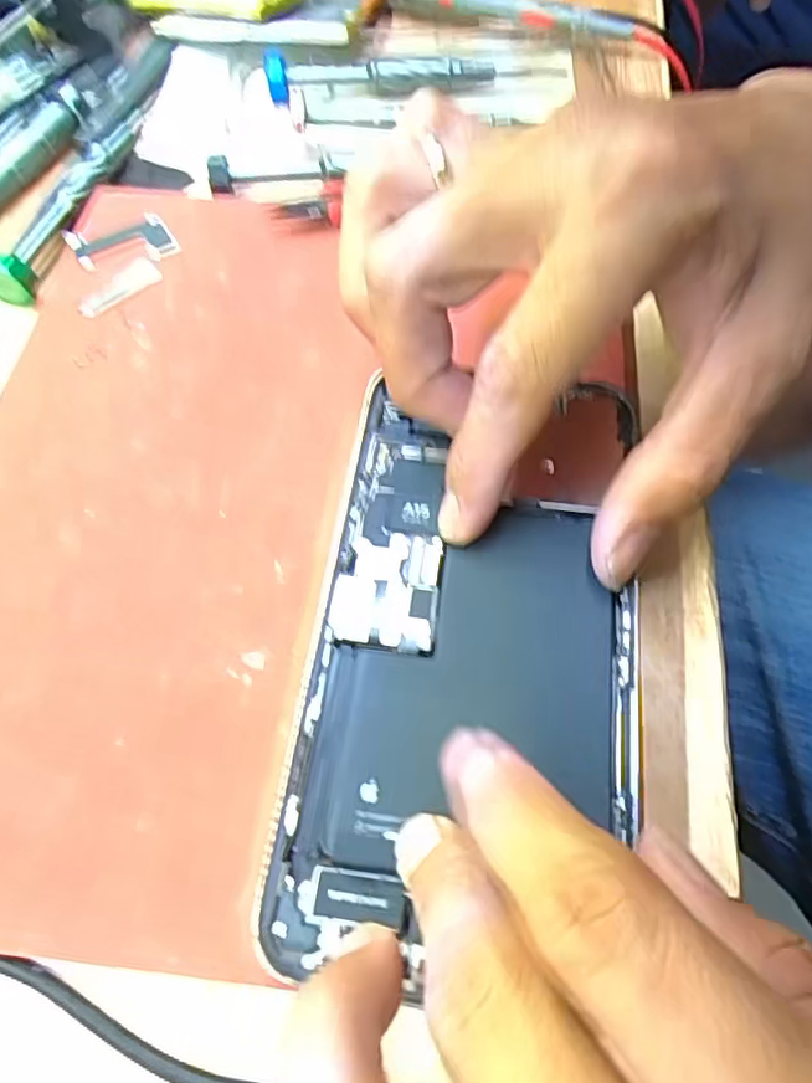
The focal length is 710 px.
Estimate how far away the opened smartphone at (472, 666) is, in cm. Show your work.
Edges: (405, 414), (285, 982)
Physical size across the view ≈ 14.1 cm
Size in pixels = √((405 − 285)² + (982 − 414)²) = 581 px
Distance from the camera = focal length × physical size ÷ size in pixels = 710 × 14.1 ÷ 581 = 17.2 cm
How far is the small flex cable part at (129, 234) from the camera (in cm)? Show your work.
Edges: (74, 254), (171, 231)
Physical size across the view ≈ 3.5 cm
Size in pixels = √((171 − 74)² + (254 − 231)²) = 100 px
Distance from the camera = focal length × physical size ÷ size in pixels = 710 × 3.5 ÷ 100 = 24.9 cm
